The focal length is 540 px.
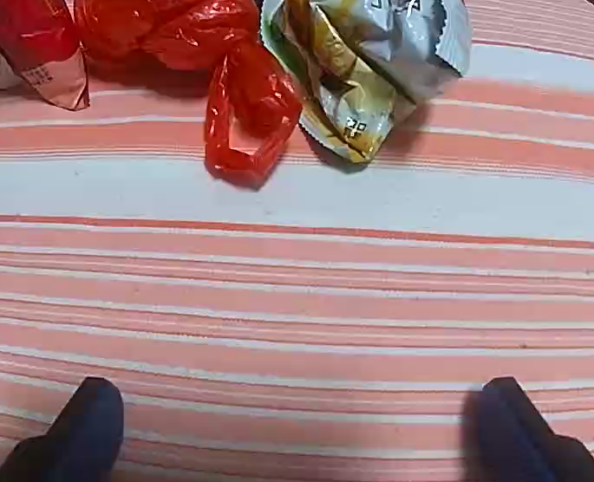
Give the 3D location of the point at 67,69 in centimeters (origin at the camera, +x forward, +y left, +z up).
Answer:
(17.9, 8.5, 6.3)

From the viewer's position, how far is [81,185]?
0.162 m

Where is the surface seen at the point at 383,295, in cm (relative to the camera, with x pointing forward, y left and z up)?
(13.8, -2.2, -1.4)

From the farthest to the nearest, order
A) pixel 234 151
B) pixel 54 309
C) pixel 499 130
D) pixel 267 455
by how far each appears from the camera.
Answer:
pixel 499 130 > pixel 234 151 > pixel 54 309 > pixel 267 455

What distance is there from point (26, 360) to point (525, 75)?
206 millimetres

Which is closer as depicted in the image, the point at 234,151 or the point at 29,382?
the point at 29,382

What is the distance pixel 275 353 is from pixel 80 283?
58mm

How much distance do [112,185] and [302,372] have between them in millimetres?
85

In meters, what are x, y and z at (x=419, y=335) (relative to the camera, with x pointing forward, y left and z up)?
(0.130, -0.031, -0.024)

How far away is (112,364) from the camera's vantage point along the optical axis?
125 mm

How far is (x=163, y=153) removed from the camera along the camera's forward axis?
6.67 inches

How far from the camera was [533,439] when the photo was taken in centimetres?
8.7

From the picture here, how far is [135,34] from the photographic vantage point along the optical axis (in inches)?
6.46

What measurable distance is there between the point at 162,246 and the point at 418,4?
98mm

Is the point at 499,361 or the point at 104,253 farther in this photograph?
the point at 104,253

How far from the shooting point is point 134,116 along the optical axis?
181mm

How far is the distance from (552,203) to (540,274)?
1.17 inches

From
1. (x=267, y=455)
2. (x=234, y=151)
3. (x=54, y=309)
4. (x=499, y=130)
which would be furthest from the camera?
(x=499, y=130)

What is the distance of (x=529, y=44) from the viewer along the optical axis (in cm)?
21.5

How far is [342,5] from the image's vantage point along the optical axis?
147mm

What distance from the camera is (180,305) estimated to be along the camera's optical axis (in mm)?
135

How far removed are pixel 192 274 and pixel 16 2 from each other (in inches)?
4.39
